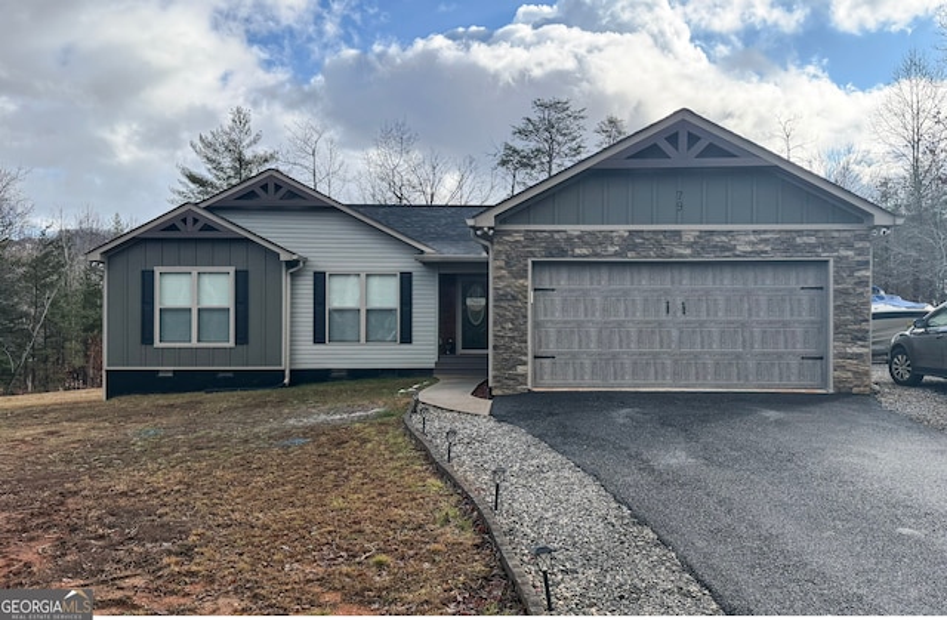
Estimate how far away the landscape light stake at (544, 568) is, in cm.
337.8
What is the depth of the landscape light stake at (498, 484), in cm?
479.1
